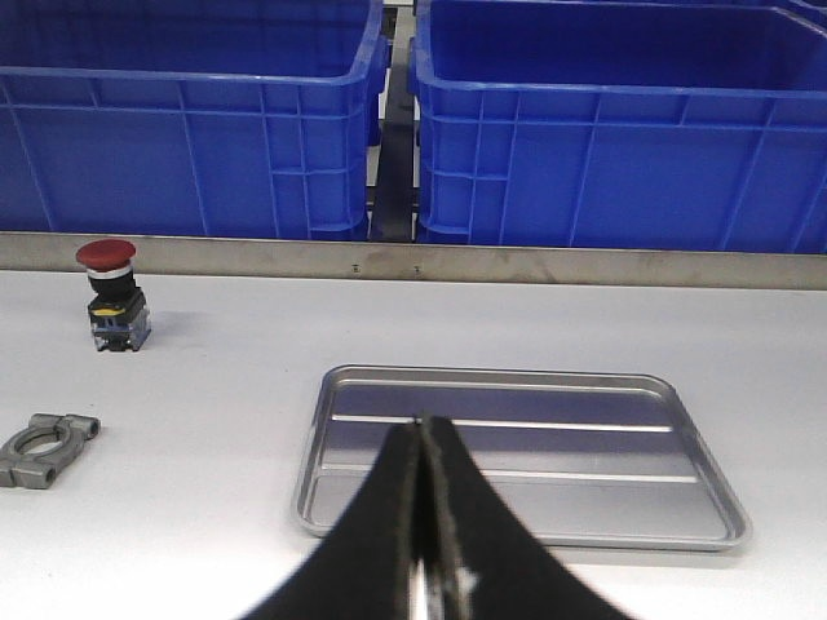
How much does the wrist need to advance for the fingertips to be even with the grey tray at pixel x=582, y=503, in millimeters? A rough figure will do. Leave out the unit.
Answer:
192
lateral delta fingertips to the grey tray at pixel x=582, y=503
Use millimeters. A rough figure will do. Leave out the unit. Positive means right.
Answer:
90
